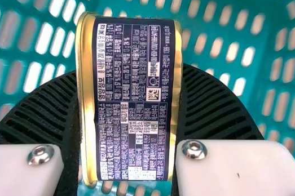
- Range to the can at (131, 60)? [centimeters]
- 10.0 centimeters
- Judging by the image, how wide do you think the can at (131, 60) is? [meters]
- 0.047 meters
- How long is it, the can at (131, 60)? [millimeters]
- 82 millimeters
